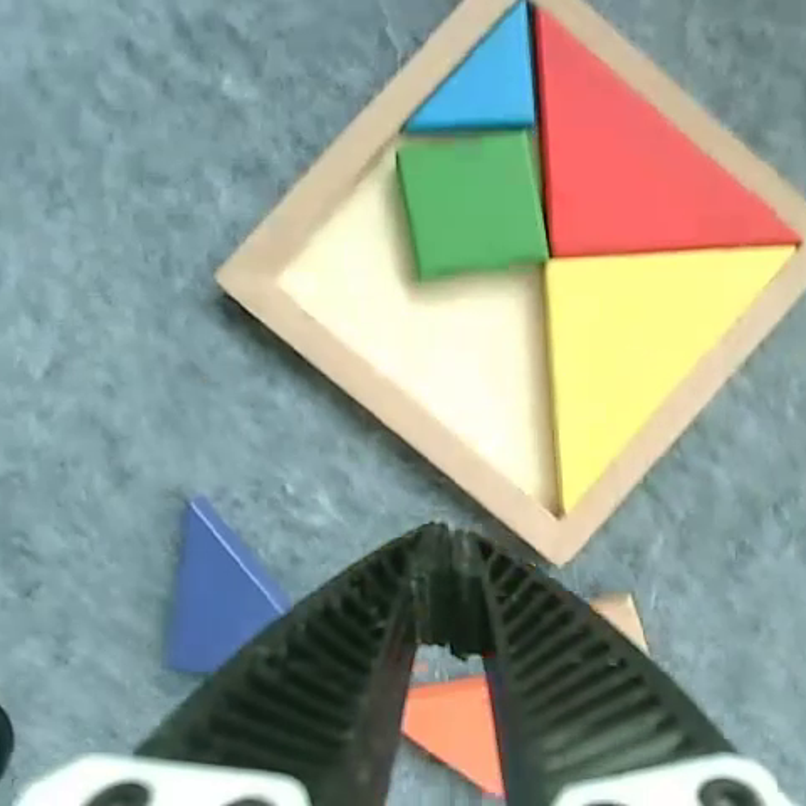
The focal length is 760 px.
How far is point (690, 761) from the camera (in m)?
0.079
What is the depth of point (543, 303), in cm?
20.5
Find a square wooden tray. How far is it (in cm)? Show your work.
Pixel: (400, 346)
Edges: (362, 109), (702, 407)
Size in pixels = sqrt((702 - 362)**2 + (407 - 109)**2) = 452 px
True size ~ 11.8 cm
Depth = focal length * true size / size in pixels = 760 * 11.8 / 452 = 19.8 cm
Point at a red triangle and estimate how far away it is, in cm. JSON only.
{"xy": [623, 160], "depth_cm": 20.0}
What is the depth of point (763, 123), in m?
0.211
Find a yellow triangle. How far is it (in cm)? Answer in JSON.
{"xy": [643, 336], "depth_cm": 20.1}
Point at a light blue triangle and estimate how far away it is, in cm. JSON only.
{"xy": [482, 93], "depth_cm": 19.7}
